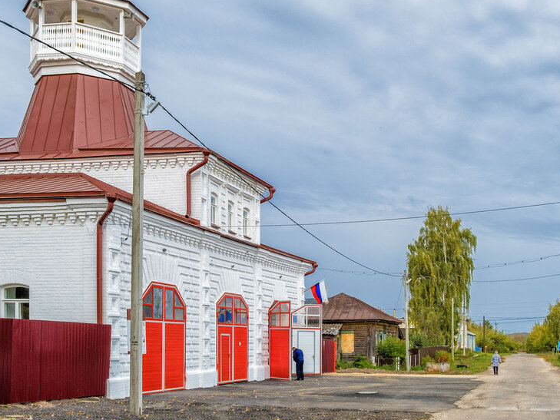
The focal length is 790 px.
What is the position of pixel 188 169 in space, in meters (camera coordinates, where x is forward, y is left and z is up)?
(26.70, 3.12, 1.39)

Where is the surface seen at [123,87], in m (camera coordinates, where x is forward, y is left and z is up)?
(30.76, 6.19, 4.86)

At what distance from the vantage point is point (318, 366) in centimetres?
3790

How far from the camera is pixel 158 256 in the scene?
22736 millimetres

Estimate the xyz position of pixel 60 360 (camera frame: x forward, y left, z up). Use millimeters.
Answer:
(17871, 4995, -3419)

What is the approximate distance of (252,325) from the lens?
3197cm

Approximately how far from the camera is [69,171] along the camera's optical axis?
87.5 ft

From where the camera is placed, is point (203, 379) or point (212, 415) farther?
point (203, 379)

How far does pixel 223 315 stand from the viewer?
28.9 metres

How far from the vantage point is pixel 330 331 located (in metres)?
49.7

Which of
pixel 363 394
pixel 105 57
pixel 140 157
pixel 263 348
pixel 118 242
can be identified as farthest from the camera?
pixel 263 348

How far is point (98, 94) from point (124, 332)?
1228 centimetres

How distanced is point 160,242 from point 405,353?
1170 inches

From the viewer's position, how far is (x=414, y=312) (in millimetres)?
59840

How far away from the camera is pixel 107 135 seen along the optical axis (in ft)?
95.4

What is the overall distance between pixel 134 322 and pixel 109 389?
4285mm

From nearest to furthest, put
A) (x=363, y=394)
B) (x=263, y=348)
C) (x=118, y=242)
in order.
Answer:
1. (x=118, y=242)
2. (x=363, y=394)
3. (x=263, y=348)

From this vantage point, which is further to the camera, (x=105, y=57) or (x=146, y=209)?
(x=105, y=57)

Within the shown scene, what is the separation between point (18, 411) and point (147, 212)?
7325mm

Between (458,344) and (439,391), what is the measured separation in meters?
52.9

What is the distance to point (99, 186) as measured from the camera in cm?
2182

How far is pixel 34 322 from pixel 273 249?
17361mm

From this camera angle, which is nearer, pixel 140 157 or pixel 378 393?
pixel 140 157
